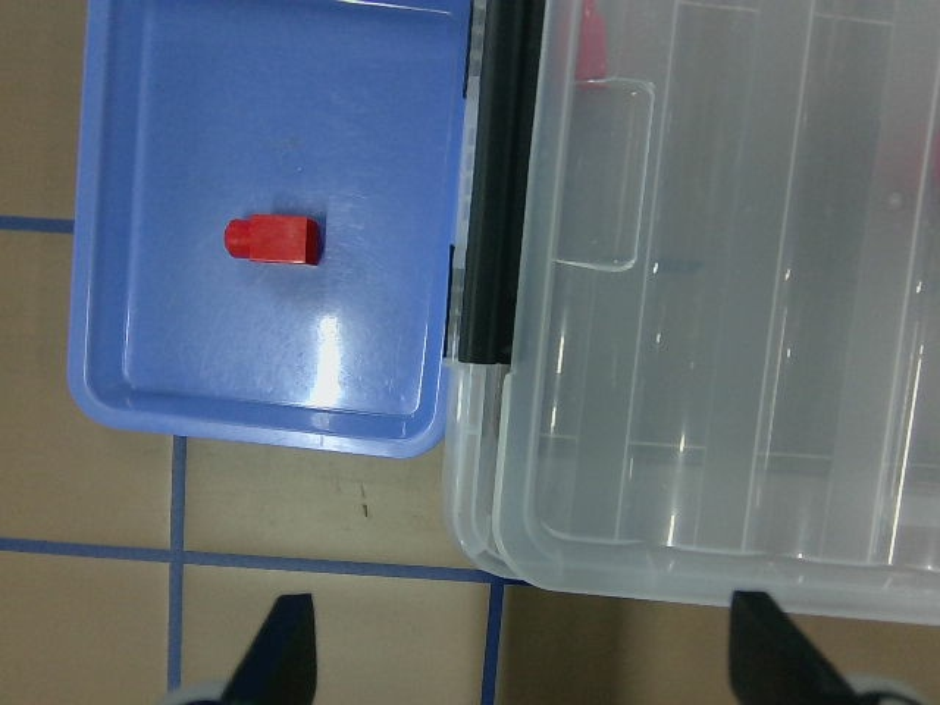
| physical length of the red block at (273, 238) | 6.3 centimeters |
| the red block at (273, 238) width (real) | 3.3 centimeters |
